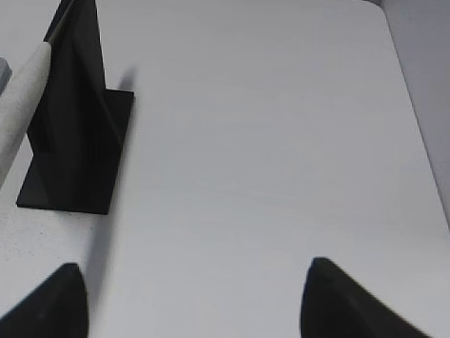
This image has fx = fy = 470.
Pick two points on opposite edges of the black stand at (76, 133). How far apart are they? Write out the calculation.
Physical size ≈ 17.2 cm
Edges: (63, 209), (97, 24)
Size in the image = √((97 − 63)² + (209 − 24)²) = 188 px
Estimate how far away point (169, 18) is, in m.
0.568
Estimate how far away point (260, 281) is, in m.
0.371
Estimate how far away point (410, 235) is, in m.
0.406
